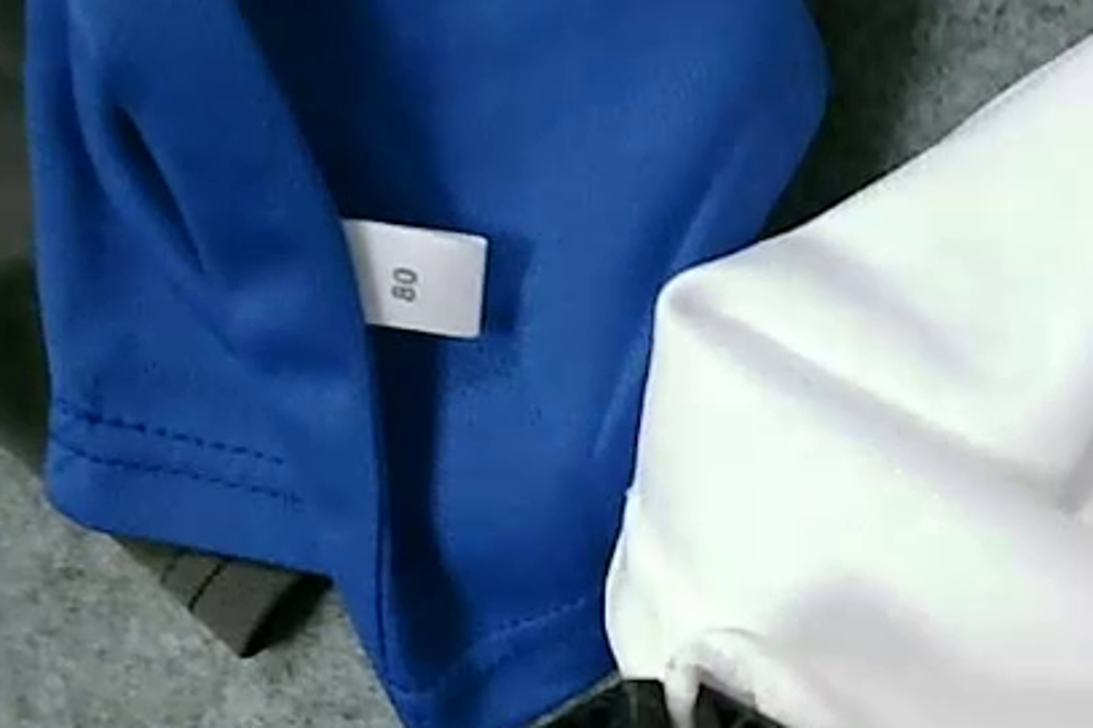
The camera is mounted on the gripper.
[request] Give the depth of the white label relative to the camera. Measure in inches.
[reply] 6.2 inches
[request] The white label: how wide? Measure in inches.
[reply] 0.6 inches
